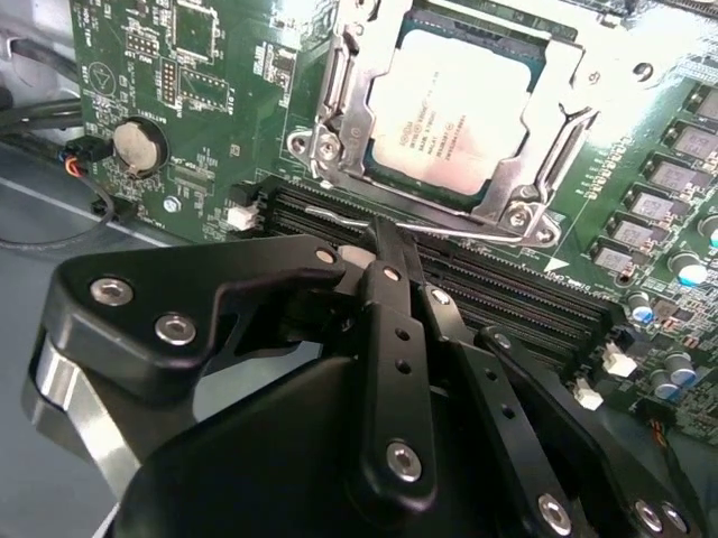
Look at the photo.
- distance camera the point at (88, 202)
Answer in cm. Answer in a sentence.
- The point at (88, 202) has a depth from the camera of 21.1 cm.
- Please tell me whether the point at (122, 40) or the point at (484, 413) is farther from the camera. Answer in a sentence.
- Of the point at (122, 40) and the point at (484, 413), the one with the larger depth is the point at (122, 40).
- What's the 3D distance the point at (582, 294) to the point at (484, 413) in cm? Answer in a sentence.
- The point at (484, 413) lies at a distance from the point at (582, 294) of about 10.4 cm.
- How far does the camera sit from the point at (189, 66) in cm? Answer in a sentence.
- The camera depth at the point at (189, 66) is 16.2 cm.
